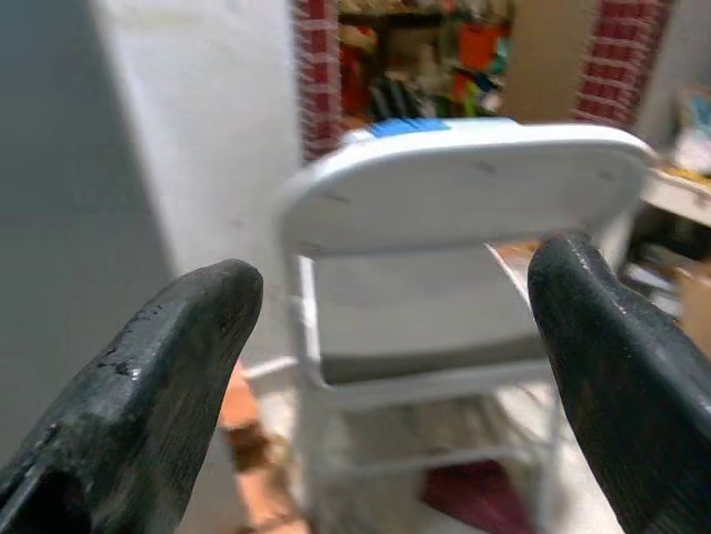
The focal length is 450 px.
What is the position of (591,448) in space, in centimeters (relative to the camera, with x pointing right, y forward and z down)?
(4.0, 7.6, 3.2)

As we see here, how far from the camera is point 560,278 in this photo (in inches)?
3.41

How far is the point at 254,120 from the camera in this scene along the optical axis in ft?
2.65

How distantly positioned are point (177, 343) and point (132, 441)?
0.01m

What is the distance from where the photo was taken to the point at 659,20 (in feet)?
3.67

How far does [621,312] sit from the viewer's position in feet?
0.23

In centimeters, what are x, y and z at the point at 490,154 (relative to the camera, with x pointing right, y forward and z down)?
(13.2, 43.4, -10.4)

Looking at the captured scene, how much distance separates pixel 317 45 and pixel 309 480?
745mm

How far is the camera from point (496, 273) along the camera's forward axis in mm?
842

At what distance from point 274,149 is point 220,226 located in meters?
0.18

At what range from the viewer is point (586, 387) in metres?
0.08

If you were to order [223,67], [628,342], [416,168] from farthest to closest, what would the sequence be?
[223,67]
[416,168]
[628,342]

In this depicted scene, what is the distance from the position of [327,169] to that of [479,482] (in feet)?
2.50

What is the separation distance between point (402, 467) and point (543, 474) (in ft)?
1.11

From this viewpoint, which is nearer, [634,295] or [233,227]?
[634,295]

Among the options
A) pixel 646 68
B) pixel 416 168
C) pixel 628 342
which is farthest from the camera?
pixel 646 68

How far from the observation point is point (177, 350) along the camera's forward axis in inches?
2.62

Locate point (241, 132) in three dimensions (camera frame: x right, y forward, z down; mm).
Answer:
(-202, 809, -232)

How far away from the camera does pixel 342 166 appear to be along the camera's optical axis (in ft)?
1.40

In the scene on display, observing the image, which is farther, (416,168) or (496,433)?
(496,433)

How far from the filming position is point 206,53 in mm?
726

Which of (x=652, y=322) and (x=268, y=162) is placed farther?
(x=268, y=162)
